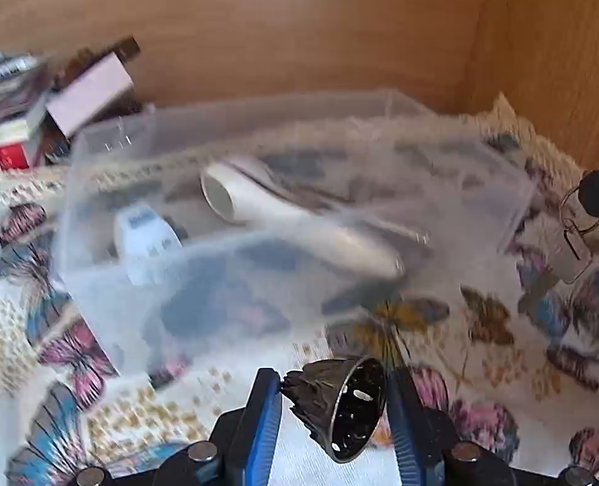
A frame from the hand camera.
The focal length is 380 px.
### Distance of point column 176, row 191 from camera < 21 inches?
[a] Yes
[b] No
[a]

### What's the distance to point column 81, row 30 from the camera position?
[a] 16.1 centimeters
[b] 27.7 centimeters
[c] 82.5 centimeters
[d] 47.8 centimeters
[b]

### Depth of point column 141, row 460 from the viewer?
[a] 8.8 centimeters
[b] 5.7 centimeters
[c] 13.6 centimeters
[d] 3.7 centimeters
[c]

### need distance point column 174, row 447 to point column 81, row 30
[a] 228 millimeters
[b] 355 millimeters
[b]

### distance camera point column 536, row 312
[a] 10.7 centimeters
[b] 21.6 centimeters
[b]

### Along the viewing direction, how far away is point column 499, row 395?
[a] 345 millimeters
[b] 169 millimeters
[b]

